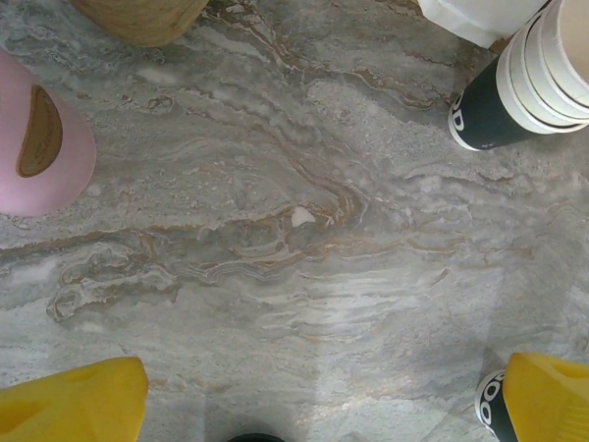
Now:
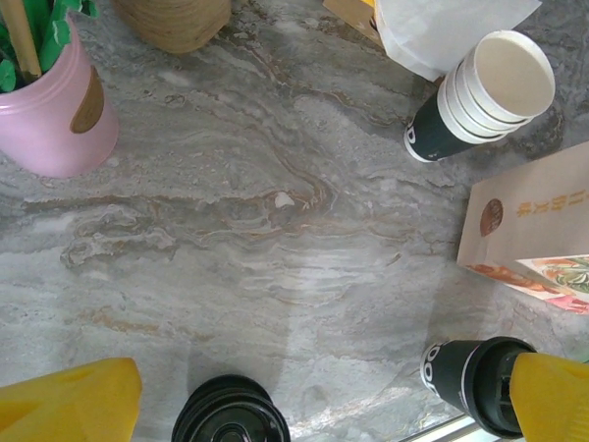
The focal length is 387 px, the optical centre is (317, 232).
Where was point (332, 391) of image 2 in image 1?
[371, 437]
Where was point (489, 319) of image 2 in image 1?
[558, 339]
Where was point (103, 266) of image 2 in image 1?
[96, 316]
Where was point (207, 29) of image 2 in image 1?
[186, 11]
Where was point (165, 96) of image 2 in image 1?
[148, 101]
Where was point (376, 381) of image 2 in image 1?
[423, 422]
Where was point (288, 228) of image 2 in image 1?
[309, 251]
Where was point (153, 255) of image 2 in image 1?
[152, 299]
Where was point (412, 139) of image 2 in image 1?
[460, 126]
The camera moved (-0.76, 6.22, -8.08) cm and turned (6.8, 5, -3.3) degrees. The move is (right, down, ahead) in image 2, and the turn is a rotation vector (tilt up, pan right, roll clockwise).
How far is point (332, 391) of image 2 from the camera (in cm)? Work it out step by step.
Match in image 1: (371, 437)
Lens distortion: small
Without the rotation = (371, 437) rotated by (-6.8, -5, 3.3) degrees = (326, 500)
Shift in y = 500 − 391 = 109 px
Pixels from centre = 500 − 232 = 268 px
Depth = (focal length × move down − pixels from centre × move ahead) ÷ shift = (387 × 6.22 − 268 × (-8.08)) ÷ 109 = (2407.14 − (-2165.44)) ÷ 109 = 4572.58 ÷ 109 = 42.0 cm
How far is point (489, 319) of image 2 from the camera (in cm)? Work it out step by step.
Match in image 1: (558, 339)
Lens distortion: small
Without the rotation = (558, 339) rotated by (-6.8, -5, 3.3) degrees = (515, 397)
Shift in y = 397 − 319 = 78 px
Pixels from centre = 397 − 232 = 165 px
Depth = (focal length × move down − pixels from centre × move ahead) ÷ shift = (387 × 6.22 − 165 × (-8.08)) ÷ 78 = (2407.14 − (-1333.2)) ÷ 78 = 3740.34 ÷ 78 = 48.0 cm
